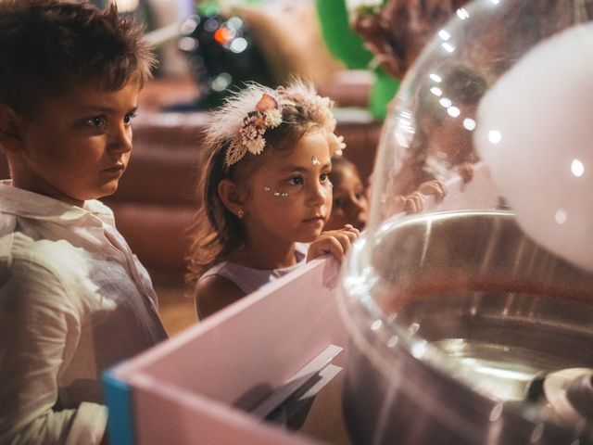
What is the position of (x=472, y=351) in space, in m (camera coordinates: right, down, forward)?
(0.16, 0.12, 0.54)

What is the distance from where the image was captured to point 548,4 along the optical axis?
63 cm

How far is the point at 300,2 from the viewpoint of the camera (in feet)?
9.95

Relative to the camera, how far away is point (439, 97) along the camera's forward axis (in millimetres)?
616

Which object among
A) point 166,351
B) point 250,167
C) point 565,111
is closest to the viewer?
point 166,351

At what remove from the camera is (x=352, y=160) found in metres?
1.70

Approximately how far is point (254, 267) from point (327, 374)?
34 centimetres

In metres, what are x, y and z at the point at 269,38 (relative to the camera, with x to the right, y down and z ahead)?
(-0.12, -0.79, 2.54)

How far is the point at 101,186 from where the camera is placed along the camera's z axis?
676 millimetres

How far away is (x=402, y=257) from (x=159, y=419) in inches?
11.5

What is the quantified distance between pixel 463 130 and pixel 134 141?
1561 millimetres

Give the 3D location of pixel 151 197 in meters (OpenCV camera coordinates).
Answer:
(-0.50, -0.09, 2.03)

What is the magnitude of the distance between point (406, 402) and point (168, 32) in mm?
3639

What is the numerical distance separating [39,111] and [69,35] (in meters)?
0.09

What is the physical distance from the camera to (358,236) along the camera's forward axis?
61 cm

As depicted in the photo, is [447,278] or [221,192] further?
[221,192]

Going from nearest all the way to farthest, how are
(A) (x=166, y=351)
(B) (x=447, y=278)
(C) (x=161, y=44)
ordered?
1. (A) (x=166, y=351)
2. (B) (x=447, y=278)
3. (C) (x=161, y=44)

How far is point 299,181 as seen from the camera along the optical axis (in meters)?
0.81

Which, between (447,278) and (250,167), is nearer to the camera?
(447,278)

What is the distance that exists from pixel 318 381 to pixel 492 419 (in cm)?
22

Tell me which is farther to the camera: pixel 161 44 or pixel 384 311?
pixel 161 44

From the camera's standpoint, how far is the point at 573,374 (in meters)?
0.47

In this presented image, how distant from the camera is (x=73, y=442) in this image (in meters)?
0.56
